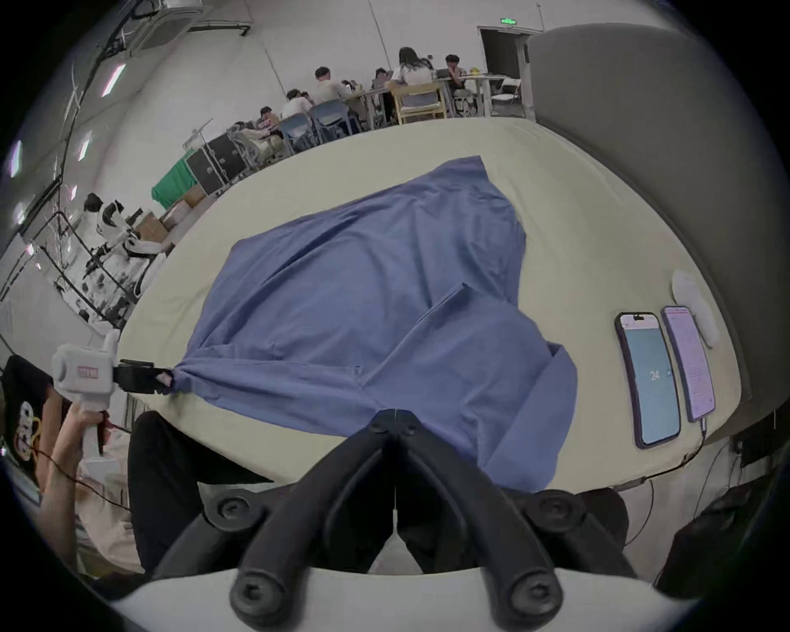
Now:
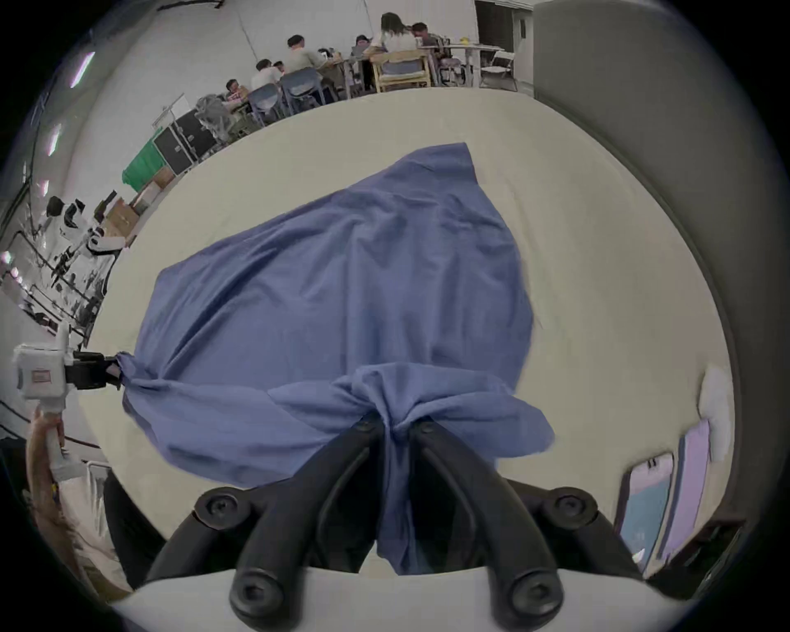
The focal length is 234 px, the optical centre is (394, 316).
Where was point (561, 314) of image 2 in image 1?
[542, 234]
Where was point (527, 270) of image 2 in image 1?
[520, 217]
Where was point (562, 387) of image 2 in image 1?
[548, 264]
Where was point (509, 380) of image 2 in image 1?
[515, 260]
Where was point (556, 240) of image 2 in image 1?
[539, 204]
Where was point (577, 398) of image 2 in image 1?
[561, 270]
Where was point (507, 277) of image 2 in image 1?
[508, 219]
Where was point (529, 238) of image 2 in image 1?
[521, 203]
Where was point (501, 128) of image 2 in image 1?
[504, 146]
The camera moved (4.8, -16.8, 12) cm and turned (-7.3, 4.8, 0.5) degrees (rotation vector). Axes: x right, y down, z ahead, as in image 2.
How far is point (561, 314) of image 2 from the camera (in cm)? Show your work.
Match in image 1: (542, 234)
Lens distortion: too large to triangulate
Estimated depth ≈ 18.6 cm
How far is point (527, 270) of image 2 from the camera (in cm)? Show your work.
Match in image 1: (520, 217)
Lens distortion: too large to triangulate
Estimated depth ≈ 21.3 cm
